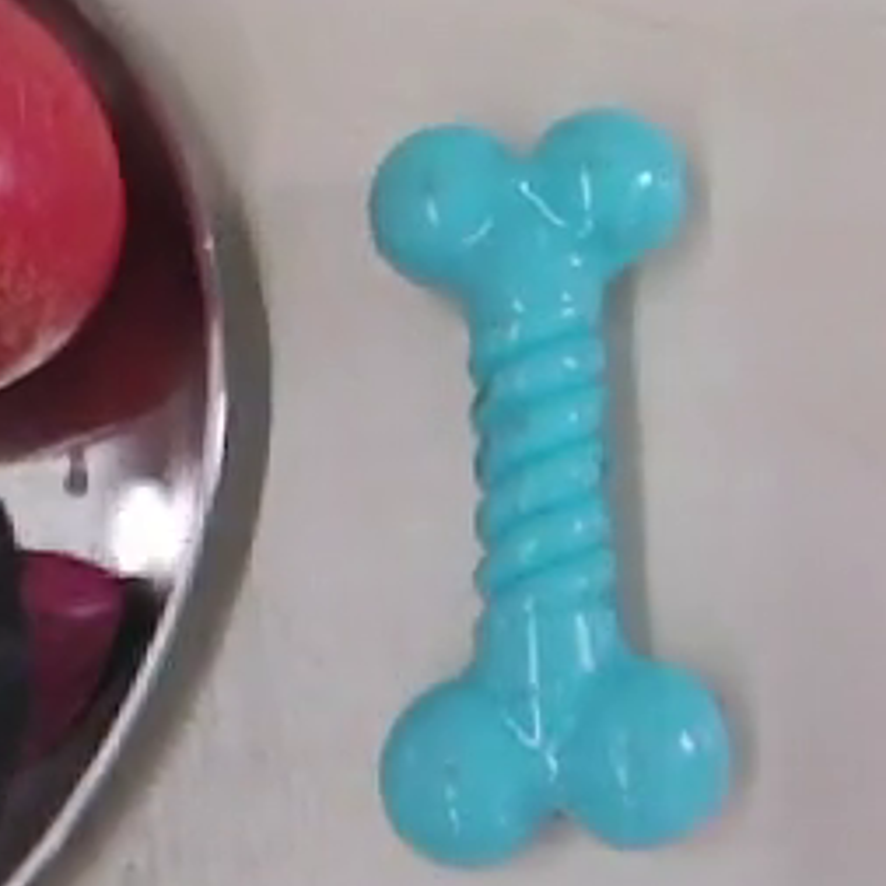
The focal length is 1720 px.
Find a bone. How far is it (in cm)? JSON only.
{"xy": [548, 488], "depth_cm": 30.3}
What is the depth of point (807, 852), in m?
0.308
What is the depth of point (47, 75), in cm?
30.7
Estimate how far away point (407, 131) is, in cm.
35.2
